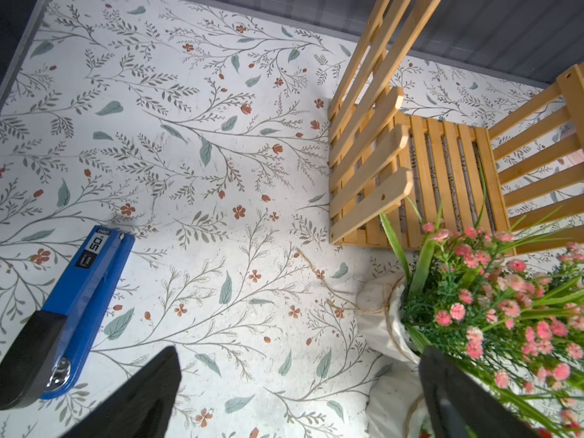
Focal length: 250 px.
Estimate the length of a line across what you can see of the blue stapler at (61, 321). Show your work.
Actual size ≈ 5.7 cm
Endpoints: (41, 308), (92, 341)
Size in the image = sqrt((92 - 41)^2 + (341 - 308)^2) = 61 px
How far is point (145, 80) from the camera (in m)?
0.340
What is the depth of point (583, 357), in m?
0.191
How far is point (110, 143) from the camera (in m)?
0.306
